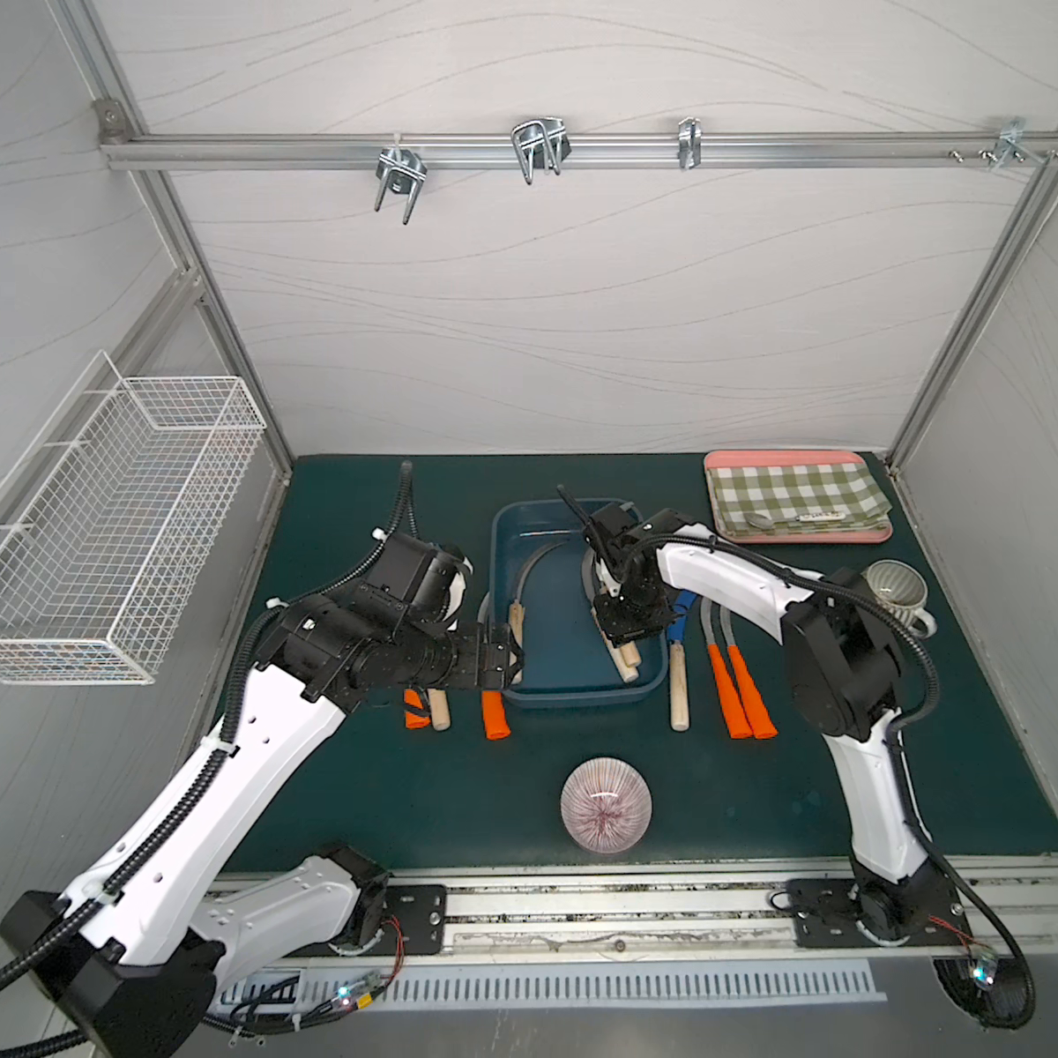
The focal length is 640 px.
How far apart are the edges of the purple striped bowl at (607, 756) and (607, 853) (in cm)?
11.2
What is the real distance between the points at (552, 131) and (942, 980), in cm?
106.7
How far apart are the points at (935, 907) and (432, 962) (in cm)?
58.6
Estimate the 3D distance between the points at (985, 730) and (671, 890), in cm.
54.9
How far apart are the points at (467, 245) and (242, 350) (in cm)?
42.5
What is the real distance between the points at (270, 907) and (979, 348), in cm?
120.9
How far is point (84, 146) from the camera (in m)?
0.760
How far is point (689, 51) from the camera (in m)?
0.760
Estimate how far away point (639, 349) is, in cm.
109.1
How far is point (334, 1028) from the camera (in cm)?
68.2
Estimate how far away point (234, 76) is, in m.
0.784
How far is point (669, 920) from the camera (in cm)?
76.4
